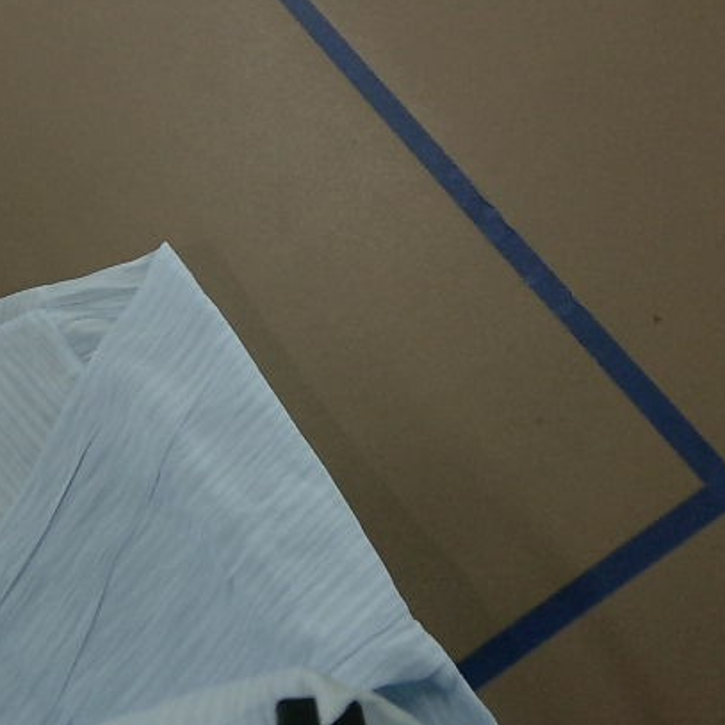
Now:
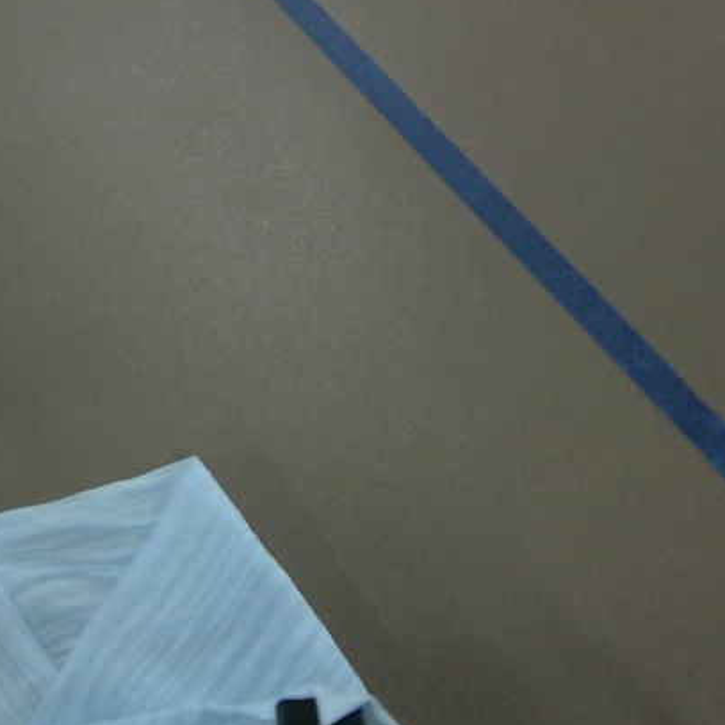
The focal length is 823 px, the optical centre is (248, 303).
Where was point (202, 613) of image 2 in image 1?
[166, 330]
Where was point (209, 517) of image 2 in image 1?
[172, 277]
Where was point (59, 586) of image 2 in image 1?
[86, 322]
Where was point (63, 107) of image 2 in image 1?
[88, 28]
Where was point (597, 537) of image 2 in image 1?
[406, 280]
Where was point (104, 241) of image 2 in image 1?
[114, 116]
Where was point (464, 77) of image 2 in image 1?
out of view
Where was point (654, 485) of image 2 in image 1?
[445, 249]
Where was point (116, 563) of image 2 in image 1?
[119, 308]
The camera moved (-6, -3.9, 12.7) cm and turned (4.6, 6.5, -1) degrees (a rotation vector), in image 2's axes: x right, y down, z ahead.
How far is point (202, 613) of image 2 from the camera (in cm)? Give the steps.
In image 1: (166, 330)
Lens distortion: small
Corrected for the turn = (166, 330) rotated by (-4.6, -6.5, 1) degrees = (68, 395)
Disparity in y = 395 - 613 = -218 px
Pixels from centre = 395 - 303 = 92 px
Depth = (focal length * move down - pixels from centre * move ahead) / disparity = (823 * (-3.9) - 92 * 12.7) / (-218) = (-3209.7 - 1168.4) / (-218) = -4378.1 / (-218) = 20.1 cm
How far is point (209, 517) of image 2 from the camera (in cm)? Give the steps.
In image 1: (172, 277)
Lens distortion: small
Corrected for the turn = (172, 277) rotated by (-4.6, -6.5, 1) degrees = (76, 341)
Disparity in y = 341 - 517 = -176 px
Pixels from centre = 341 - 303 = 38 px
Depth = (focal length * move down - pixels from centre * move ahead) / disparity = (823 * (-3.9) - 38 * 12.7) / (-176) = (-3209.7 - 482.6) / (-176) = -3692.3 / (-176) = 21.0 cm
